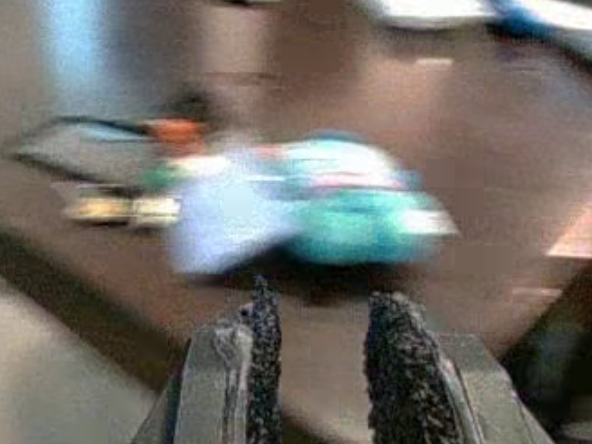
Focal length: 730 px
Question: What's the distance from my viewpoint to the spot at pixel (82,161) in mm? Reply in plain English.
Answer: Maybe 409 mm.

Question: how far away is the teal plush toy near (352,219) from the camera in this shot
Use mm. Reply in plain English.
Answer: 329 mm.

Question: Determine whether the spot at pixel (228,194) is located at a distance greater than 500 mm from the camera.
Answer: No.

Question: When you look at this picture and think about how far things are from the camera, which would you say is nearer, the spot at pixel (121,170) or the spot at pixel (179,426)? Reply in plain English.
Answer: The spot at pixel (179,426) is closest.

